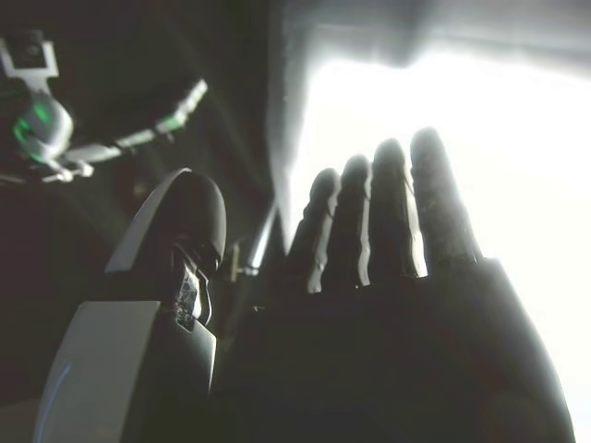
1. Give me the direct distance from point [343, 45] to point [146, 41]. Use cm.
30.5 centimetres.
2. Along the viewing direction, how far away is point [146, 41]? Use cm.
45.0 centimetres.
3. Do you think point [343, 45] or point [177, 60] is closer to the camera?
Point [343, 45].
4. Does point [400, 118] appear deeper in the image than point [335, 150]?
No.
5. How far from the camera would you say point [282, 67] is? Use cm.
44.2 centimetres.
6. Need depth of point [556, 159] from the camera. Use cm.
27.0 centimetres.
